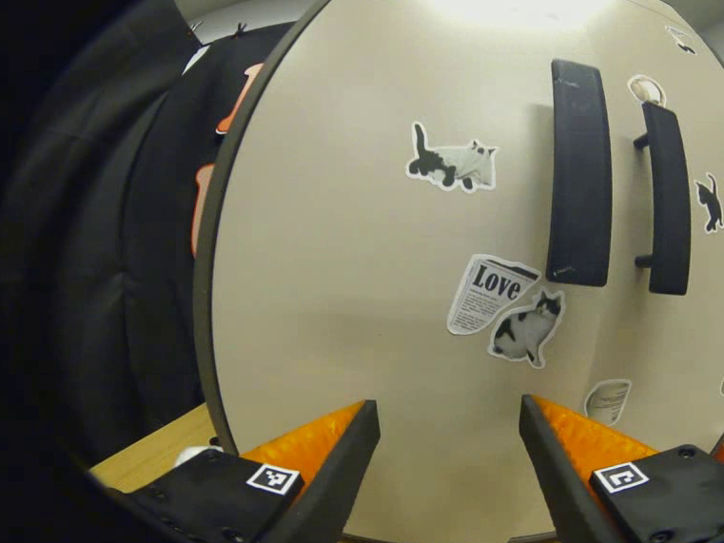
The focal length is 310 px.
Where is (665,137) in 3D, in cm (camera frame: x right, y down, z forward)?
(19.1, -10.5, 10.5)

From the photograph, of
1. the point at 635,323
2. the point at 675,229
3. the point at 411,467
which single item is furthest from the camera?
the point at 411,467

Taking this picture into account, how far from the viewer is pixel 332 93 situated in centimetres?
20.1

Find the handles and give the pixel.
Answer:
(582, 183)

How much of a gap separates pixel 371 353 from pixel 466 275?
0.276 feet

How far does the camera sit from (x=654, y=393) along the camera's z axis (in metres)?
0.14

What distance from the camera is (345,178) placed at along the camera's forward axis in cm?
19.6

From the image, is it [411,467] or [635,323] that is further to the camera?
[411,467]

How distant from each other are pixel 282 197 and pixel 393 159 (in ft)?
0.27

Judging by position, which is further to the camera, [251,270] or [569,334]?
[251,270]

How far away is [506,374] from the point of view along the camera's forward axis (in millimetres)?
173

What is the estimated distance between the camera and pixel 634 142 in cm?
14.1

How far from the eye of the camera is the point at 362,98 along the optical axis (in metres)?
0.20

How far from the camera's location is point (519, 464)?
0.561 feet

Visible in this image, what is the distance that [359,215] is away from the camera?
0.635 feet

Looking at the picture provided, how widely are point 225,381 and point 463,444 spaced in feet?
0.64

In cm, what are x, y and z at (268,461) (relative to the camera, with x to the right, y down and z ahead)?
(-4.2, 7.9, 9.0)

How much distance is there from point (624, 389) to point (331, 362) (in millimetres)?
221
